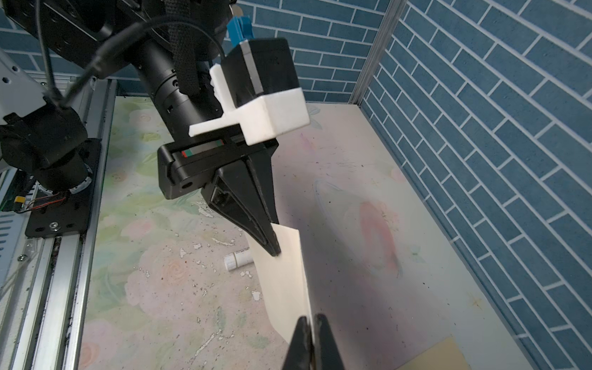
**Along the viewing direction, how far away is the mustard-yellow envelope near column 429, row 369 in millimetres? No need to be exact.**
Around 389 mm

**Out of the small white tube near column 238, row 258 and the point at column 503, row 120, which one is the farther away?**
The point at column 503, row 120

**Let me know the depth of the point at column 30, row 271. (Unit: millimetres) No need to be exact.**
Around 355 mm

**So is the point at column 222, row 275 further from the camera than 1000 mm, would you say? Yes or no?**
No

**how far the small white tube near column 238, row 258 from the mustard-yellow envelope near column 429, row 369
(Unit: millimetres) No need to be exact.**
Around 372 mm

